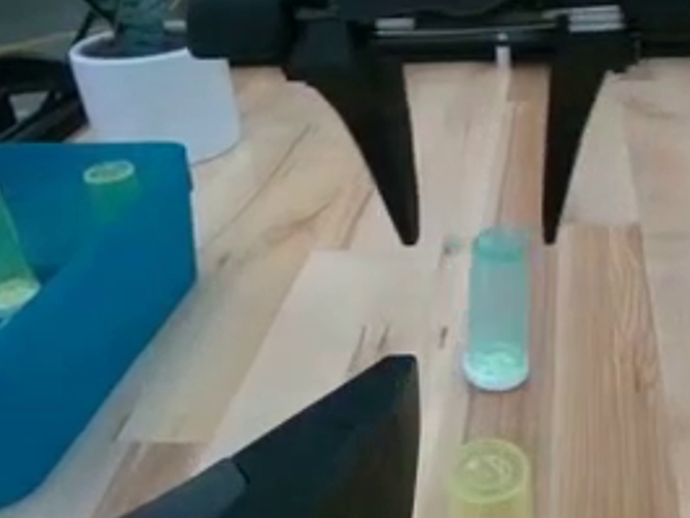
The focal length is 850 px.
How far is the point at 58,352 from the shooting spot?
33.6 cm

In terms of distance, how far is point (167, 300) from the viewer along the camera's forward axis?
1.393 ft

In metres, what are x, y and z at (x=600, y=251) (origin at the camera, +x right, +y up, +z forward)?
(0.134, 0.004, 0.428)

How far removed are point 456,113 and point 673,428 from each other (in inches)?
14.56

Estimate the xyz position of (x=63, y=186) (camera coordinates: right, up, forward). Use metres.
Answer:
(-0.137, 0.037, 0.461)

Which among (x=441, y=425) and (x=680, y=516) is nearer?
(x=680, y=516)

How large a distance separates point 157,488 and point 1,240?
16.5cm

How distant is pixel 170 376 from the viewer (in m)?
0.389

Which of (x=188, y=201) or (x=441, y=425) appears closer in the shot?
(x=441, y=425)

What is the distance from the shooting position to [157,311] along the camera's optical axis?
0.416 metres

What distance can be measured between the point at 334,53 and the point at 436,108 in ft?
1.173

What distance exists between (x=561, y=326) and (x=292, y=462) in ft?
1.032

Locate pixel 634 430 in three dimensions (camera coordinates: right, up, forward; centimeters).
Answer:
(11.0, -6.6, 31.0)

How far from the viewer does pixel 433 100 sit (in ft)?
2.164

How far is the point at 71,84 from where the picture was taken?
70.0 centimetres

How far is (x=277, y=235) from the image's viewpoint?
0.490 metres

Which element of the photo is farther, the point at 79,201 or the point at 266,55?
the point at 79,201

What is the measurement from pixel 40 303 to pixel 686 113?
1.486 feet

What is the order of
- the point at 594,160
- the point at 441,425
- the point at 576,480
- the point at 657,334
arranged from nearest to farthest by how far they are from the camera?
the point at 576,480, the point at 441,425, the point at 657,334, the point at 594,160

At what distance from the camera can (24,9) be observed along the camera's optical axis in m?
5.453

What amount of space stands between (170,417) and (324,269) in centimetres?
12.0

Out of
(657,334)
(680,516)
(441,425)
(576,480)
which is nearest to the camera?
(680,516)

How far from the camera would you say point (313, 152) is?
23.36 inches
